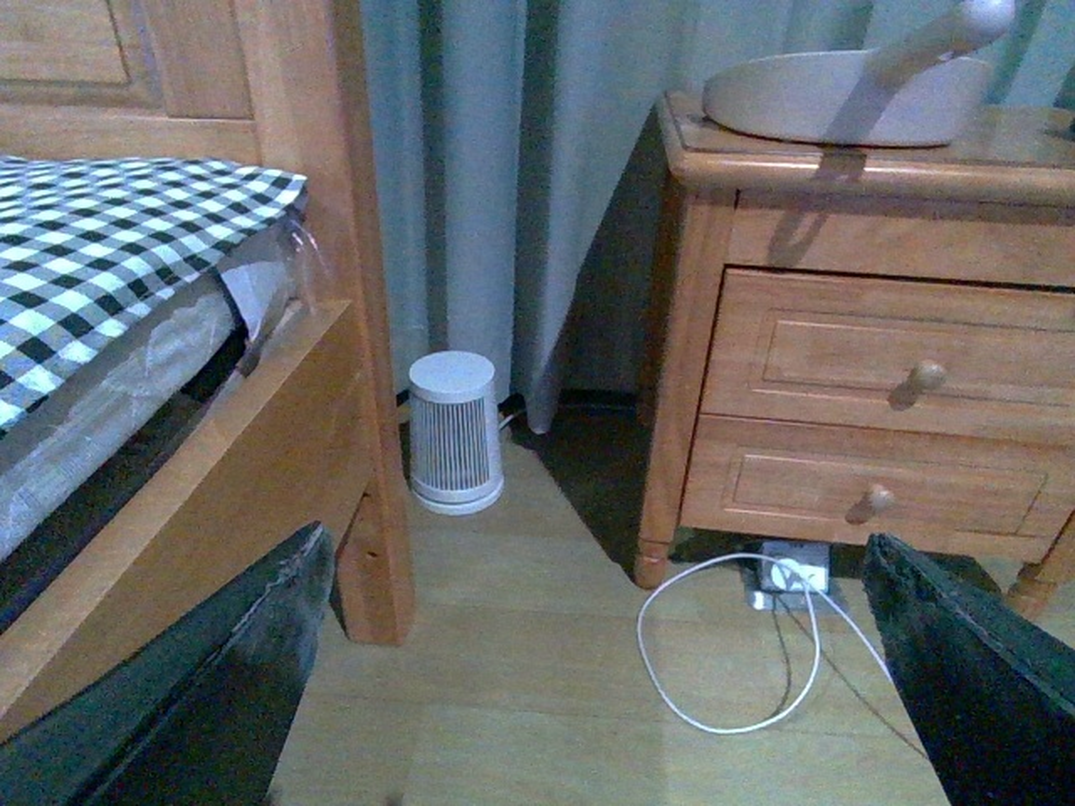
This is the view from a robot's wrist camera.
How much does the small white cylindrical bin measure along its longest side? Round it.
Around 22 cm
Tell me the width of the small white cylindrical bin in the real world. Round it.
Around 12 cm
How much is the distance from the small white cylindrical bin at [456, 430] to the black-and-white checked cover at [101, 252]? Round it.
Around 58 cm
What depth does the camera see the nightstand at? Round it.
Around 57 cm
